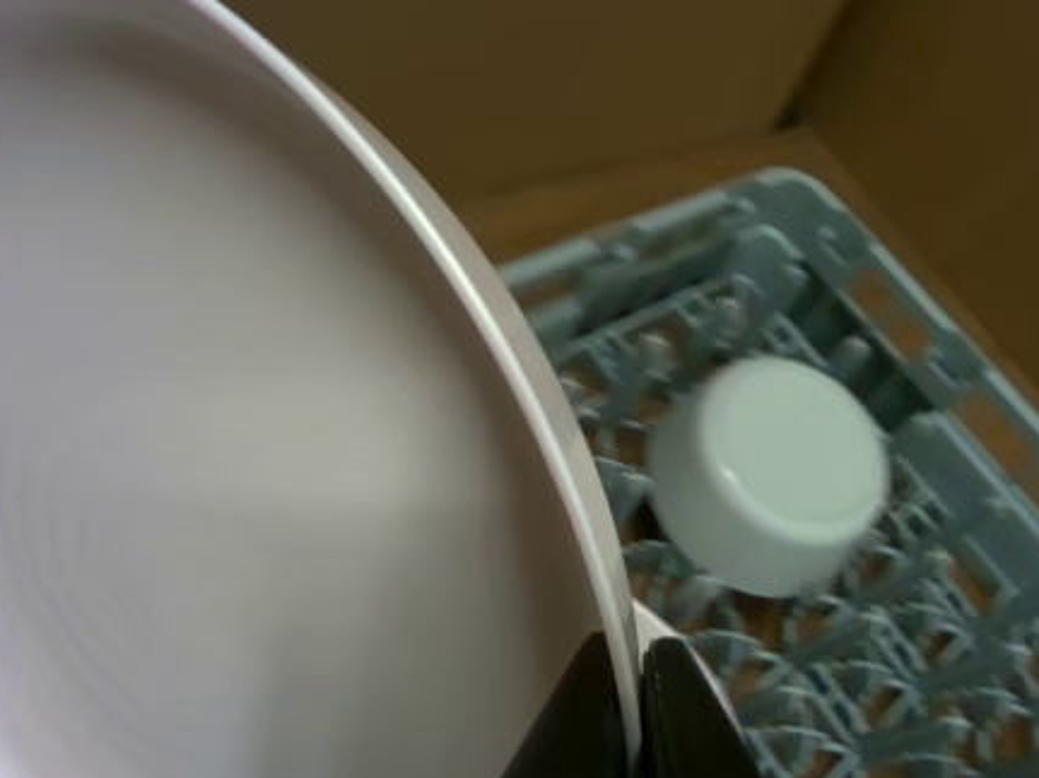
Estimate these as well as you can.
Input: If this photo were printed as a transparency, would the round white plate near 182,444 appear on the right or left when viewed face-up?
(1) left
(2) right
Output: 1
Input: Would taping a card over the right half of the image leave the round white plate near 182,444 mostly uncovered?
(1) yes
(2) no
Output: 1
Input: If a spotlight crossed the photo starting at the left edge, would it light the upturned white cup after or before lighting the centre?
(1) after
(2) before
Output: 1
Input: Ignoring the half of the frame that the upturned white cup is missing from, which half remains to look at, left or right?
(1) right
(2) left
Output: 1
